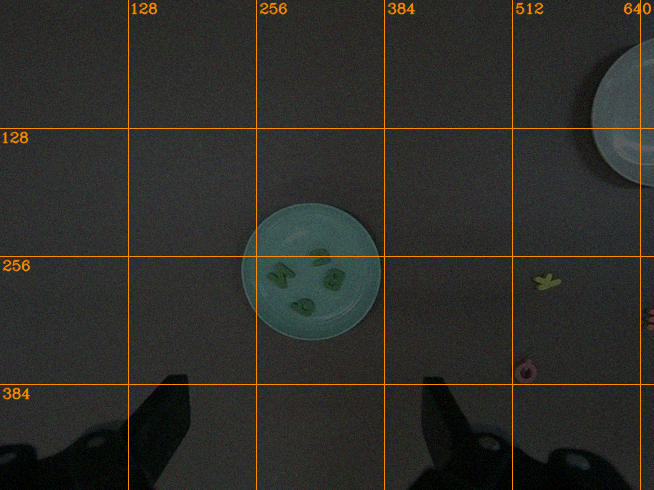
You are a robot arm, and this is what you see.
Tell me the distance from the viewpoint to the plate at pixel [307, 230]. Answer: 57.9 centimeters.
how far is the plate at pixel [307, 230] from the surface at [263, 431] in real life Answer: 32.8 centimeters.
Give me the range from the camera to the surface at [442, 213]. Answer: 57.7 centimeters.
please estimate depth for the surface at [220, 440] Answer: 62.9 centimeters.
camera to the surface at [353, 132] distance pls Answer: 56.8 centimeters.
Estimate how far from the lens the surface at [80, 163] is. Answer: 58.5 centimeters.
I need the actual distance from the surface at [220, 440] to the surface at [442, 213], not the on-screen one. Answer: 49.6 centimeters.
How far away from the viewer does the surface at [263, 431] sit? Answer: 62.5 centimeters.
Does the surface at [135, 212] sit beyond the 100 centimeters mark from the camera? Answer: No.
